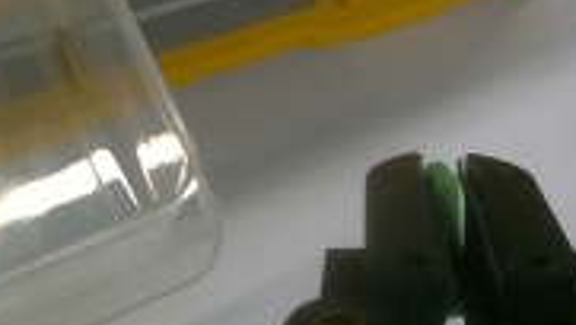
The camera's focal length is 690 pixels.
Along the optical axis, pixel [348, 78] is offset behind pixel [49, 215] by two inches.
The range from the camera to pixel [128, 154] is twelve inches.
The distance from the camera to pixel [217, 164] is twelve inches.
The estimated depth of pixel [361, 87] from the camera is thirteen inches.
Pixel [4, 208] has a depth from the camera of twelve inches.
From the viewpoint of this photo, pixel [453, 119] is fourteen inches away.
